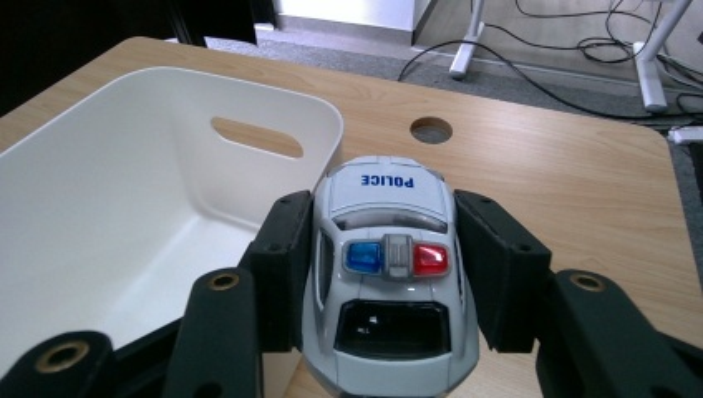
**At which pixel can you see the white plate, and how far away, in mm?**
No white plate in view, so I can't say.

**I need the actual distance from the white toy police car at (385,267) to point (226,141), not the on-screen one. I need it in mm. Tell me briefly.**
About 255 mm.

